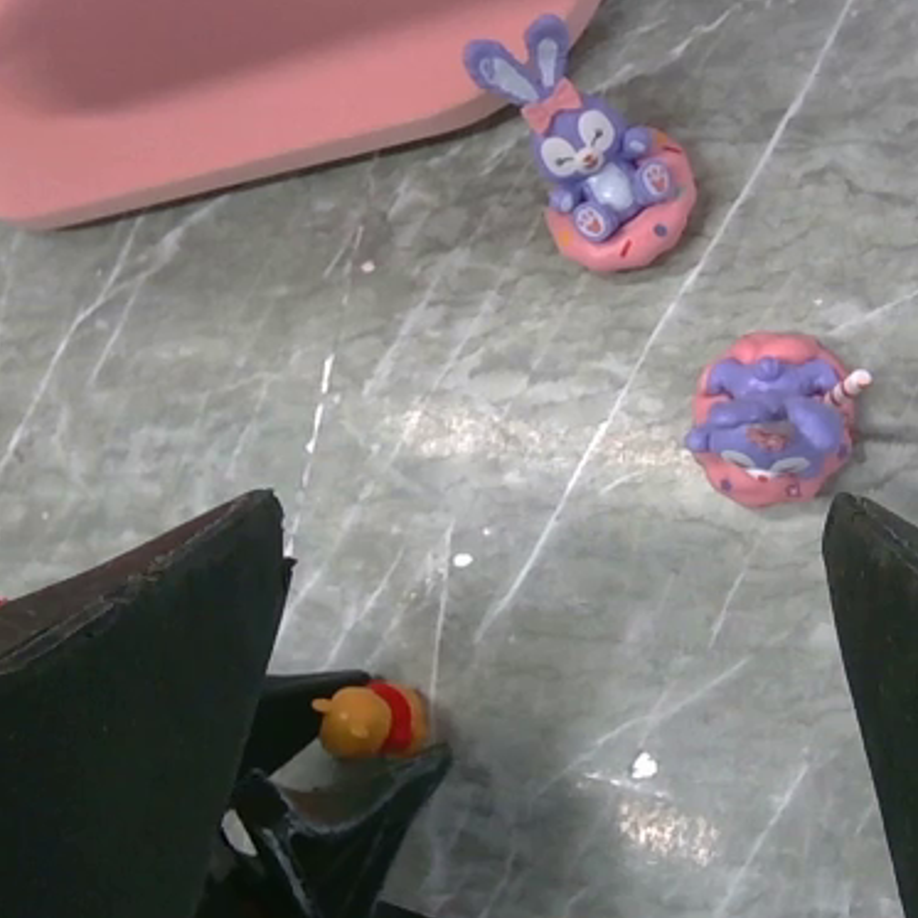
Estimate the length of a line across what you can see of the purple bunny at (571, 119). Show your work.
True span ≈ 7.3 cm
Opposite edges: (527, 48), (631, 215)
Span in pixels = √((631 − 527)² + (215 − 48)²) = 197 px
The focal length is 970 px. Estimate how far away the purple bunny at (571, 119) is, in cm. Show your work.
Depth = focal length × true span ÷ span in pixels = 970 × 7.3 ÷ 197 = 35.9 cm
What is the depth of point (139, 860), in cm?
10.2
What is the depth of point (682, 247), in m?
0.388
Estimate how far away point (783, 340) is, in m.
0.342
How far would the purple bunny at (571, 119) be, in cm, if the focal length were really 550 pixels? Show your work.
Depth = focal length × true span ÷ span in pixels = 550 × 7.3 ÷ 197 = 20.4 cm
